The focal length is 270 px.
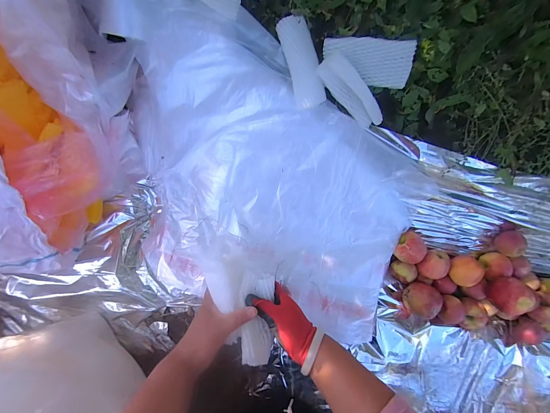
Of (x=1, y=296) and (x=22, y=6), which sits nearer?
(x=22, y=6)

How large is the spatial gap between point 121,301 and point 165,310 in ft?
0.324

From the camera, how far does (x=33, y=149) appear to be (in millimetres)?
452

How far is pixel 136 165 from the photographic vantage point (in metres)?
0.629

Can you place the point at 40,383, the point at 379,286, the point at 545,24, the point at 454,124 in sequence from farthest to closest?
the point at 379,286, the point at 454,124, the point at 545,24, the point at 40,383

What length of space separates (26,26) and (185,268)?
0.480 meters

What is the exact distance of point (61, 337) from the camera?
18.80 inches

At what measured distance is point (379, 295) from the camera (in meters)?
0.655

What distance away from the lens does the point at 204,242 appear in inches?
24.94

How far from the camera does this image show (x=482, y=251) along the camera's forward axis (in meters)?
0.669

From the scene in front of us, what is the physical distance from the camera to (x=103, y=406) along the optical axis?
1.354ft

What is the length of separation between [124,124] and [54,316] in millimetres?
463

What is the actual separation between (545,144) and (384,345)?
536mm

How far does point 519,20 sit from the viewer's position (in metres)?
0.452

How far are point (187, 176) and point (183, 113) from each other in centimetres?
14.7

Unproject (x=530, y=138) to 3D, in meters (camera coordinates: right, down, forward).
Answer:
(0.489, -0.131, 0.511)

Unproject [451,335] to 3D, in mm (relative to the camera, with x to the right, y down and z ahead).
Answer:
(435, 317, 657)

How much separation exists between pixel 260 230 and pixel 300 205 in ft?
0.374

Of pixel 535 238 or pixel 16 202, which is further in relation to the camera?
pixel 535 238

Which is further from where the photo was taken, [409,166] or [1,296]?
[1,296]

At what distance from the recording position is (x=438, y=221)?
0.635 meters

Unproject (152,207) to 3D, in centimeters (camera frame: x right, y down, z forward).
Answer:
(-30.9, 0.3, 67.4)

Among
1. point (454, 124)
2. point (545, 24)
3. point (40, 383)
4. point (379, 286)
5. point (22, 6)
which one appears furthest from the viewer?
point (379, 286)
